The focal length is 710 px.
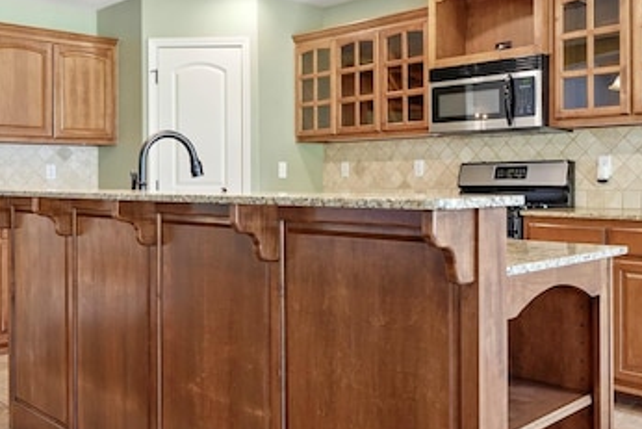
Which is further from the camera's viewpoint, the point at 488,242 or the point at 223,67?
the point at 223,67

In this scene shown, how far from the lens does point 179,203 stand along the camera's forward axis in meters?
2.08

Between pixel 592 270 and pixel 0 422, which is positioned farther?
pixel 0 422

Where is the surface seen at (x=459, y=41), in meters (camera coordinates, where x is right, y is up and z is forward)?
(0.90, 1.12, 4.53)

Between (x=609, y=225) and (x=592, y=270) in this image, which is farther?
(x=609, y=225)

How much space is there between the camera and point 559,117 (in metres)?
3.87

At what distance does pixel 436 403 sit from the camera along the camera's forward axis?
1.50 metres

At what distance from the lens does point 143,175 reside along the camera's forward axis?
8.15 ft

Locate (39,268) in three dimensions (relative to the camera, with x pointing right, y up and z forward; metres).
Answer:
(-1.15, -0.22, 2.91)

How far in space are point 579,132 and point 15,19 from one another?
13.3 feet

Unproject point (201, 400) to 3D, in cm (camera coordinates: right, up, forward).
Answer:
(-35, -54, 208)

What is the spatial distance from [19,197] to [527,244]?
204cm

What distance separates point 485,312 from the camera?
4.69ft

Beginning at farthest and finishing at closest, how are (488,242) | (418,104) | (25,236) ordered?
(418,104)
(25,236)
(488,242)

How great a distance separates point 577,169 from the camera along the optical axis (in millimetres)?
4114

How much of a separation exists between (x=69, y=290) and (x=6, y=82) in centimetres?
274

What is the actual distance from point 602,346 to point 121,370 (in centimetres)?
154

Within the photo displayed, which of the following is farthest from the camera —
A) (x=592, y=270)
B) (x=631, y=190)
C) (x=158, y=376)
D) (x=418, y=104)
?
(x=418, y=104)

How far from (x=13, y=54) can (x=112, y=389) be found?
3.29m

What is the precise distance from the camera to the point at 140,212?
225 cm

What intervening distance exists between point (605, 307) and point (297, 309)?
0.81 meters

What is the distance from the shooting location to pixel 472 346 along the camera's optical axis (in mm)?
1429

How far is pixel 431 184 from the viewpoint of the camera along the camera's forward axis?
16.1 feet
